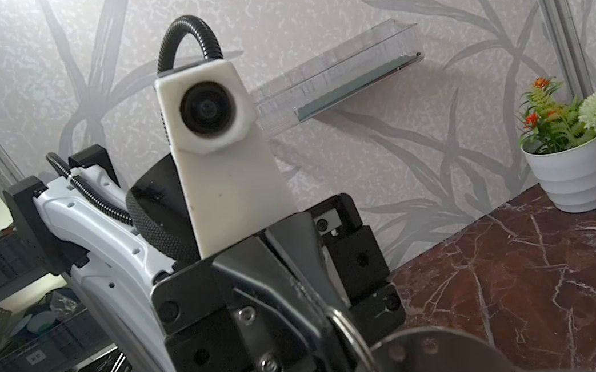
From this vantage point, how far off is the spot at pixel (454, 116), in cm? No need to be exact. 74 cm
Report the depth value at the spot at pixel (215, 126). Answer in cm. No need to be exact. 17 cm
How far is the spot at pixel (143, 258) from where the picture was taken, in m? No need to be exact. 0.34 m
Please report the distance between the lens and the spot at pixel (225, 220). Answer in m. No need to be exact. 0.19 m
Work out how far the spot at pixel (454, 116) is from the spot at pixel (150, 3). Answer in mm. 588 mm
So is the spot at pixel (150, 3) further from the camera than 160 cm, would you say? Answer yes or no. no
